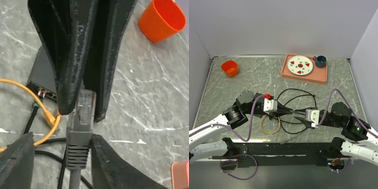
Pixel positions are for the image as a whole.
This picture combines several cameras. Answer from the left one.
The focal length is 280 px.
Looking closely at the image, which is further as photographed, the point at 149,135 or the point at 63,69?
the point at 149,135

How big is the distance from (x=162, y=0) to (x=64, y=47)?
2.291ft

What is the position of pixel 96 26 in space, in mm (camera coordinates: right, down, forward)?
(1, -33, 140)

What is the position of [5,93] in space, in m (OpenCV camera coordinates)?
(-0.151, -0.002, 0.467)

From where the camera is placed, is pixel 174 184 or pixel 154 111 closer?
pixel 174 184

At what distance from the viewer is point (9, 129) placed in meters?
0.44

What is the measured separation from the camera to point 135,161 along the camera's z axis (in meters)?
0.57

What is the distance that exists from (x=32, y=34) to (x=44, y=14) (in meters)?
0.41

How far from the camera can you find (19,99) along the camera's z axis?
47.8 cm

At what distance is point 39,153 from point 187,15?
0.72 metres

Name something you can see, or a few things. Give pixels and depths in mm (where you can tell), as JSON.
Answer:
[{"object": "grey cable", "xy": [76, 151]}, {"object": "switch port", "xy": [46, 90], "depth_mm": 491}, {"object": "plug", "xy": [85, 101], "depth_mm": 144}]

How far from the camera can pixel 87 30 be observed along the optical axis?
133 millimetres

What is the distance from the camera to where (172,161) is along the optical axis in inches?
24.82

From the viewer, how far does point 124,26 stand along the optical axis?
0.459 feet

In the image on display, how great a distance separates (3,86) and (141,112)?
31.6 cm

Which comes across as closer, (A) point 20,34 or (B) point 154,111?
(A) point 20,34

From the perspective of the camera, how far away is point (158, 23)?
73.5 cm

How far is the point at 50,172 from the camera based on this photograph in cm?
45.3
